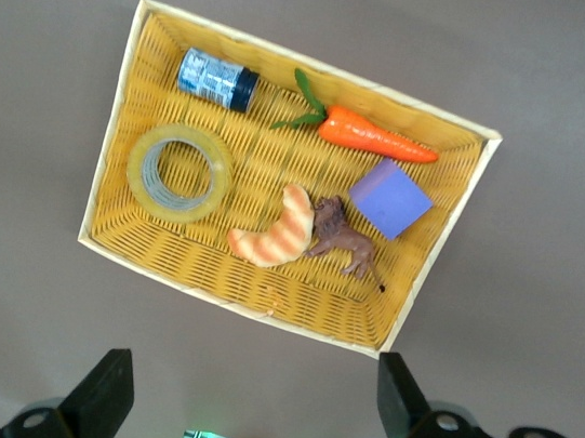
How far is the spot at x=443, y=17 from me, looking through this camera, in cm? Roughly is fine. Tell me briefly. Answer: The depth of the spot at x=443, y=17 is 46 centimetres.
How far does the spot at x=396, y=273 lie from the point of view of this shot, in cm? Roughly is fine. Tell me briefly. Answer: The distance from the camera to the spot at x=396, y=273 is 51 centimetres.
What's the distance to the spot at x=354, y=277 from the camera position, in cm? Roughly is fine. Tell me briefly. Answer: The depth of the spot at x=354, y=277 is 54 centimetres.
